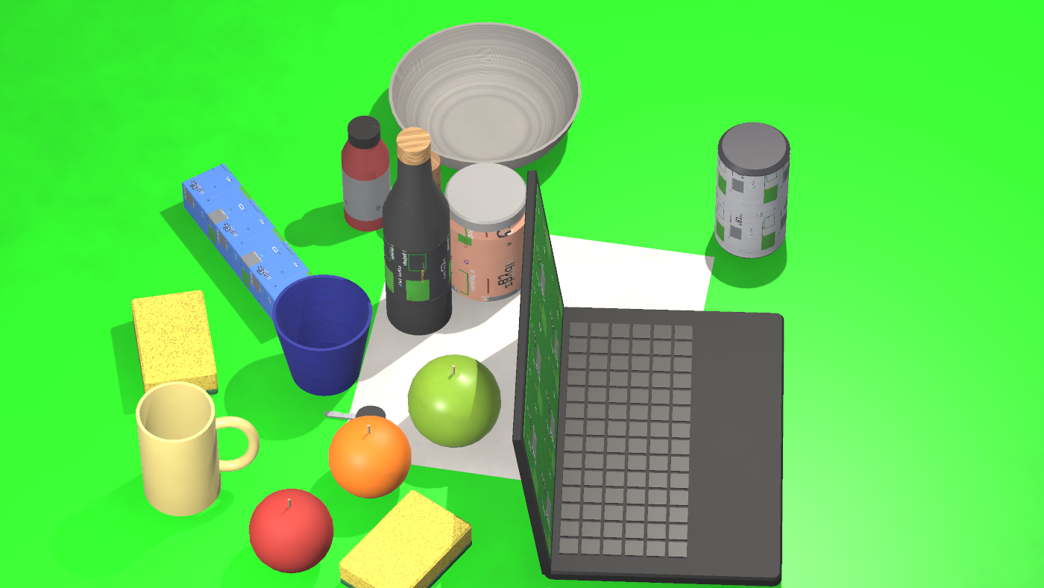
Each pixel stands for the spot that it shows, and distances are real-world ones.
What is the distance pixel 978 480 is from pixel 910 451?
0.067 meters

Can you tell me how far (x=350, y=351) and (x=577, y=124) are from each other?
1.303 ft

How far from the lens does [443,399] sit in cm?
412.3

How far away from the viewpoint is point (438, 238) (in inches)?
164.28

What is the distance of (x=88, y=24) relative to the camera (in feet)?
14.827

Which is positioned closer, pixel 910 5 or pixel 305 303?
pixel 305 303

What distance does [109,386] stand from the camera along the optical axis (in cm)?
422.6

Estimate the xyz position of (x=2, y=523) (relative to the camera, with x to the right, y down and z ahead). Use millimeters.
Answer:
(-457, 202, 4126)

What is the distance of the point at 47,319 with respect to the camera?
14.035 feet

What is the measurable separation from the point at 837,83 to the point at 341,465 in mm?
681

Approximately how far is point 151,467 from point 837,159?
0.747 m

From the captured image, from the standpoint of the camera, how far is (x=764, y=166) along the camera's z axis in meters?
4.231

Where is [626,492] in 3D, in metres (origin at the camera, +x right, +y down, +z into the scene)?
(0.092, 0.175, 4.128)

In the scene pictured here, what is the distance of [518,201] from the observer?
4.219 metres

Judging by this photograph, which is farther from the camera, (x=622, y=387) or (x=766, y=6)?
(x=766, y=6)

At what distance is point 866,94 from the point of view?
4.454 meters

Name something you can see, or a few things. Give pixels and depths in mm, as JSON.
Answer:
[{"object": "sponge", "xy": [407, 547], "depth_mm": 4071}, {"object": "jar", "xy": [486, 230], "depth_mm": 4211}]
